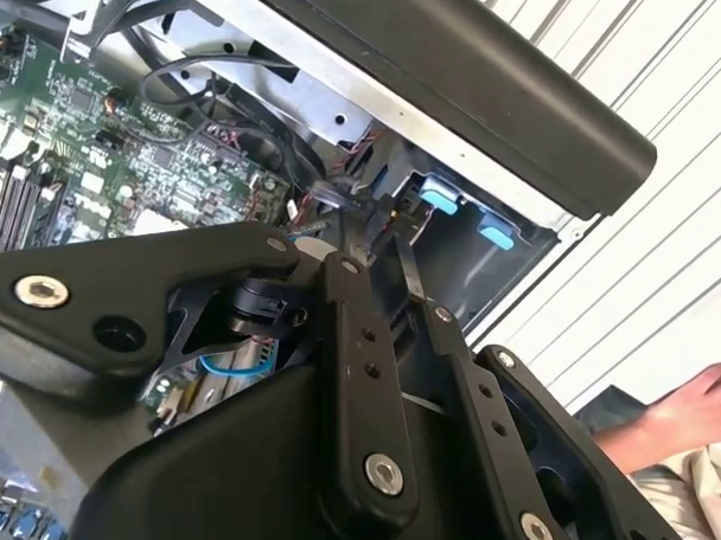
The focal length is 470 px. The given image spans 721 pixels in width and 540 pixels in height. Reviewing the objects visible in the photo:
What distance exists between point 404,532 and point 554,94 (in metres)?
0.152

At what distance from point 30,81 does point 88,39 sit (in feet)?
0.606

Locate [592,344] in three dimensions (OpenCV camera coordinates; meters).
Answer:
(0.223, 0.071, 0.454)

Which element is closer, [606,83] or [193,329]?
[193,329]

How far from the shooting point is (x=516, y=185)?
0.180m

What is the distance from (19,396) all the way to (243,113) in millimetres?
274

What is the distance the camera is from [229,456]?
6.5cm

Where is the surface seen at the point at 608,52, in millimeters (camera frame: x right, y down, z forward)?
(164, -144, 309)

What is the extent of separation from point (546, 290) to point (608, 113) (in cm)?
26.3

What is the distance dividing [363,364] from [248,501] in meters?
0.032

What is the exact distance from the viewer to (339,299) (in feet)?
0.337

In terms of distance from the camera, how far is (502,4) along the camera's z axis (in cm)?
29.0

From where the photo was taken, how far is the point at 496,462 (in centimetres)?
7.7

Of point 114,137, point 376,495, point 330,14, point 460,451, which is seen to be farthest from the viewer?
point 114,137

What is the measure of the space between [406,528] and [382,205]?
0.494 ft

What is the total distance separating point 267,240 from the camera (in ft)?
0.359

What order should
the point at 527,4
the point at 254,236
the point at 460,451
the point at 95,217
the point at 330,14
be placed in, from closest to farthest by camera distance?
the point at 460,451 < the point at 254,236 < the point at 330,14 < the point at 527,4 < the point at 95,217

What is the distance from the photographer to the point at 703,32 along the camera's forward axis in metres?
0.302

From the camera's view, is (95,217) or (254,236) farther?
(95,217)

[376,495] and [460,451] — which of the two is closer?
[376,495]

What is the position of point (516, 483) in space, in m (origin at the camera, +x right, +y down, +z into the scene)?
(0.025, 0.034, 0.075)

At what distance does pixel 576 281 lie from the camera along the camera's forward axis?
41.0 centimetres

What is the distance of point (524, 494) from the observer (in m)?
0.074
